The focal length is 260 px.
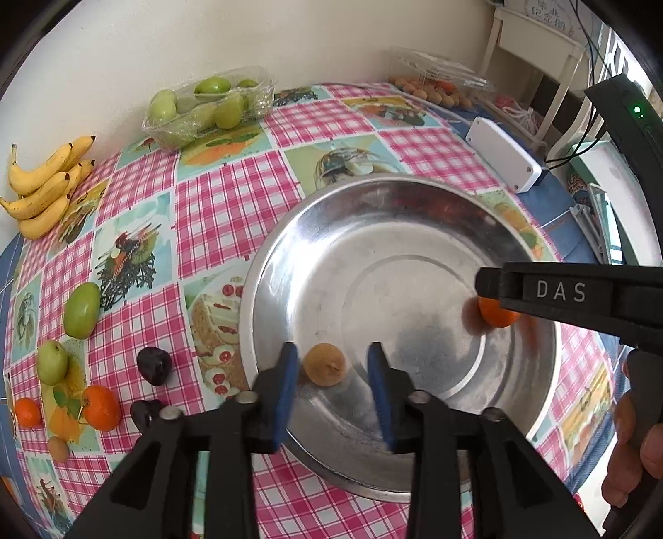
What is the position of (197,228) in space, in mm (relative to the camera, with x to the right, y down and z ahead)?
(-121, -51, 205)

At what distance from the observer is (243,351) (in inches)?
5.14

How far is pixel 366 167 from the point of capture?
0.243 meters

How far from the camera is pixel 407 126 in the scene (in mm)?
288

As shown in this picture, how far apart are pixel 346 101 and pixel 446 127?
158 mm

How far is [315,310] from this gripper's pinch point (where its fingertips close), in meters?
0.050

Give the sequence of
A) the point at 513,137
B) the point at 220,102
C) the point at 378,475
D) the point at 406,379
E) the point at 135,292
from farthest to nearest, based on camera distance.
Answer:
the point at 513,137 > the point at 220,102 > the point at 135,292 > the point at 378,475 > the point at 406,379

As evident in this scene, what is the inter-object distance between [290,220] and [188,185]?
0.504 ft

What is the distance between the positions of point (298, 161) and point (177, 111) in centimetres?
19.2

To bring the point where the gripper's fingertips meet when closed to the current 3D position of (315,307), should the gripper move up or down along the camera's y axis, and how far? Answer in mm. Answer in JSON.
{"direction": "up", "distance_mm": 19}

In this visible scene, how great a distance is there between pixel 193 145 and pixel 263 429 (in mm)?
344

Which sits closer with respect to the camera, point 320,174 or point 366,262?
point 366,262

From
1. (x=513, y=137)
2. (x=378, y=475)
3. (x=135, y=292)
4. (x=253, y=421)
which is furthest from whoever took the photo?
(x=513, y=137)

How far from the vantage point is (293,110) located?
12.03 inches

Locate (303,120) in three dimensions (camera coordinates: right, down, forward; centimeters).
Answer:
(-3.5, -21.5, 28.2)

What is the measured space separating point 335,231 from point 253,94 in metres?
0.230

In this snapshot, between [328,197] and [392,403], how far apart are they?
148 mm

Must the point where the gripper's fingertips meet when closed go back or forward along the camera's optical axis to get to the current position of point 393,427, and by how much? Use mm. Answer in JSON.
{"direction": "back", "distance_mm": 62}

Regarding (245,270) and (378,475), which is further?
(245,270)

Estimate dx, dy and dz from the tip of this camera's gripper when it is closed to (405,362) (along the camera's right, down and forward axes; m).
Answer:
(0.051, 0.018, 0.033)

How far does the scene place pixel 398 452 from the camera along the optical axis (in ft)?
0.215

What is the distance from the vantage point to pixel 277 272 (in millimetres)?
163

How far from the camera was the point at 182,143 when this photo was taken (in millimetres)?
252

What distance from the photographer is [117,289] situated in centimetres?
17.7

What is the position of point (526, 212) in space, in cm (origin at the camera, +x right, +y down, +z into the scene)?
(24.1, -9.0, 23.6)

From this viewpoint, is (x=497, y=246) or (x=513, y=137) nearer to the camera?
(x=497, y=246)

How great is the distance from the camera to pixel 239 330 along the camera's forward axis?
0.136 m
